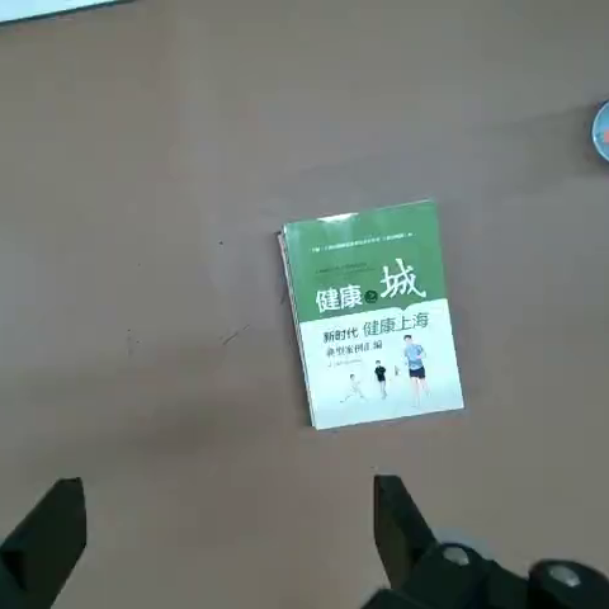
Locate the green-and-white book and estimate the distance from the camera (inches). (373, 316), 22 in
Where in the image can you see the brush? I can't find the brush in this picture.
